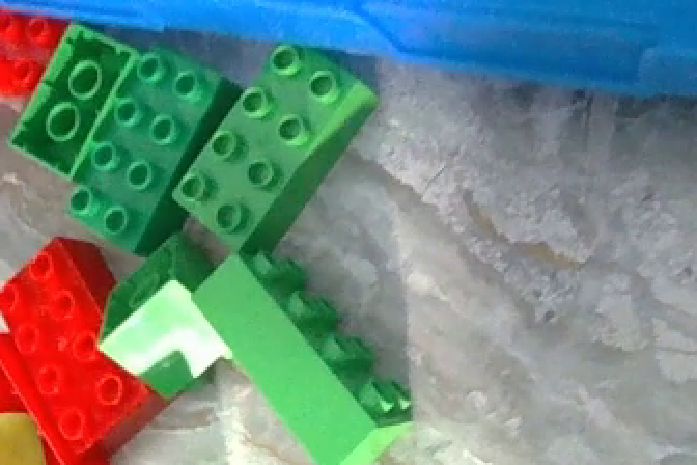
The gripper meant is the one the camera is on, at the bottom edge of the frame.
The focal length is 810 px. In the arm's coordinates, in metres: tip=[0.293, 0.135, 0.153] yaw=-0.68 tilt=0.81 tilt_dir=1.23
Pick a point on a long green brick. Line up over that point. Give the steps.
Long green brick: at (303, 364)
Where the gripper would land: (548, 424)
Error right in the image ≈ -0.058 m
Error up in the image ≈ 0.016 m
Image right, in the arm's axes = (cos(yaw), sin(yaw)) = (cos(-0.68), sin(-0.68)) = (0.778, -0.629)
Image up, in the arm's axes = (-sin(yaw), cos(yaw)) = (0.629, 0.778)
Move = error right × image right + error up × image up = -0.058 × (0.778, -0.629) + 0.016 × (0.629, 0.778) = (-0.035, 0.049) m
Target = tip + move = (0.293, 0.135) + (-0.035, 0.049) = (0.258, 0.184) m
Distance to move = √((-0.035)² + 0.049²) = 0.060 m
Lined up before moving (within 0.02 m)? 0.060 ≥ 0.02, so no
